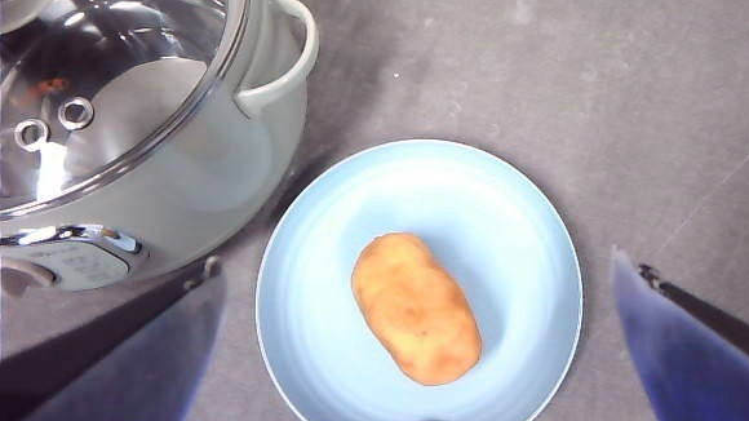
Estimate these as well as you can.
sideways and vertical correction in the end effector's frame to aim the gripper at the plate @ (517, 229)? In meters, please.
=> Go 0.06 m to the right and 0.11 m down.
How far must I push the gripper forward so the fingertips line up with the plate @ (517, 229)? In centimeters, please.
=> Around 23 cm to go.
